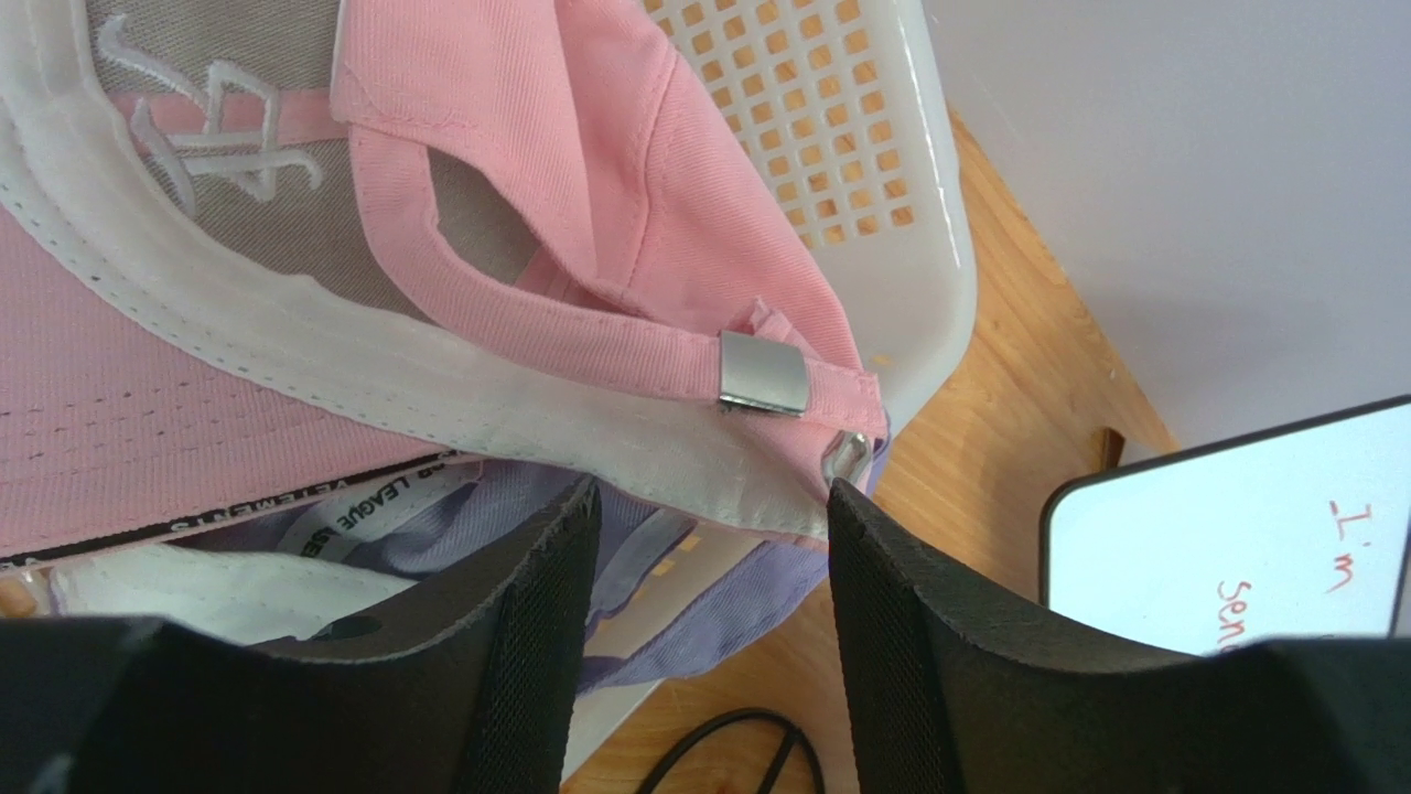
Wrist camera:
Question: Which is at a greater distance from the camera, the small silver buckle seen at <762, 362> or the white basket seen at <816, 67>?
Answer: the white basket

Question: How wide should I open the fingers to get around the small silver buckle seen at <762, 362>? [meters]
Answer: 0.019 m

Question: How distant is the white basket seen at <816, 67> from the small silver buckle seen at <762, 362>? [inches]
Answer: 6.5 in

